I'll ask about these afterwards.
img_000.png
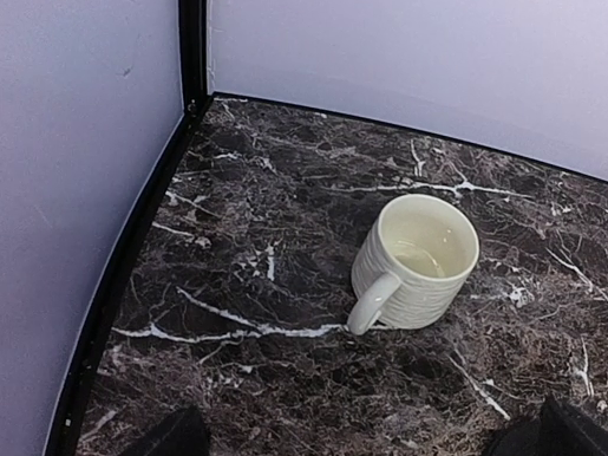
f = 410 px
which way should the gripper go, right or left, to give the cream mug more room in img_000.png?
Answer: left
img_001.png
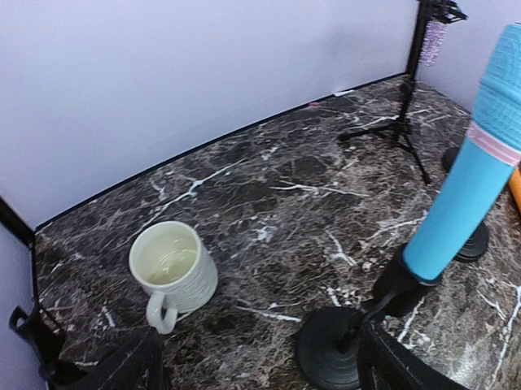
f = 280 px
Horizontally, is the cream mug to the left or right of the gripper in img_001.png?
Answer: left
